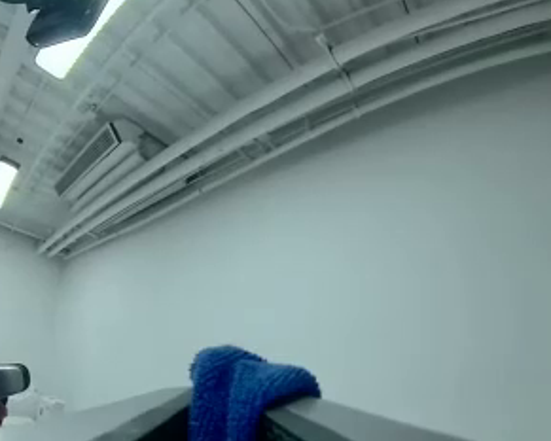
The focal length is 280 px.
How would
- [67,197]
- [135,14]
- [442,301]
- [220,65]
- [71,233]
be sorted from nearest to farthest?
[442,301]
[135,14]
[220,65]
[67,197]
[71,233]

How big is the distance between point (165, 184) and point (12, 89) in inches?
55.94

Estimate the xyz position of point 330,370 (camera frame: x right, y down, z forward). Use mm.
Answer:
(268, 667, 1203)

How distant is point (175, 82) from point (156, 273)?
4.880ft

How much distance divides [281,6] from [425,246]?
1.369 metres

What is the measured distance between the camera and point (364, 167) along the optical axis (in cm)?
155.1

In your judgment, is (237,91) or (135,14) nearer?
(135,14)

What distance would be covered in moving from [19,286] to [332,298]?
4.191 meters

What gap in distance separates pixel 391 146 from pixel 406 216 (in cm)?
41.5

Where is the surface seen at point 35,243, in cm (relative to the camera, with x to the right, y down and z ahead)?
(-360.3, 27.1, 337.0)

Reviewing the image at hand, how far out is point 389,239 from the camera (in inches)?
52.11

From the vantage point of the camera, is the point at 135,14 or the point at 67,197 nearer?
the point at 135,14

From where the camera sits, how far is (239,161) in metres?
2.075

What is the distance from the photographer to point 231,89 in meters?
1.834

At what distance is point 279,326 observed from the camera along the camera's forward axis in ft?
4.719

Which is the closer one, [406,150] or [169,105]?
[406,150]

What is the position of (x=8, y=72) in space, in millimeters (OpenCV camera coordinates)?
(-1583, -988, 1214)

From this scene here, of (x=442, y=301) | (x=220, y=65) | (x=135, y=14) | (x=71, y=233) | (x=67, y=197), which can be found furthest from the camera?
(x=71, y=233)

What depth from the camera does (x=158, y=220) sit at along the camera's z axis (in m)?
2.511

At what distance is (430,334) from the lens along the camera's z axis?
1053 mm

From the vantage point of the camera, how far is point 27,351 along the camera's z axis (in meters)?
2.704

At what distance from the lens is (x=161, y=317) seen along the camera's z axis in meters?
1.955

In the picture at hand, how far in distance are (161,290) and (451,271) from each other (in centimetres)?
192.0
